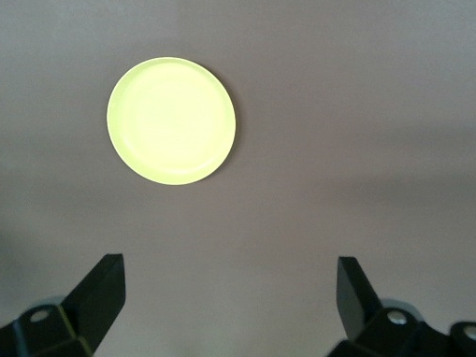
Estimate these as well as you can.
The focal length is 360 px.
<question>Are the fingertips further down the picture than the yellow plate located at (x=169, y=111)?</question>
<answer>yes</answer>
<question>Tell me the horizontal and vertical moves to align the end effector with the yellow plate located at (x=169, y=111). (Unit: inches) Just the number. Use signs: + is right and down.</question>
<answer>[-4.5, -2.0]</answer>
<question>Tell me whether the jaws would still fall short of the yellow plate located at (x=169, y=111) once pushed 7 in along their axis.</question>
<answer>yes</answer>
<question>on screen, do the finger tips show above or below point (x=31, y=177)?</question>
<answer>below</answer>
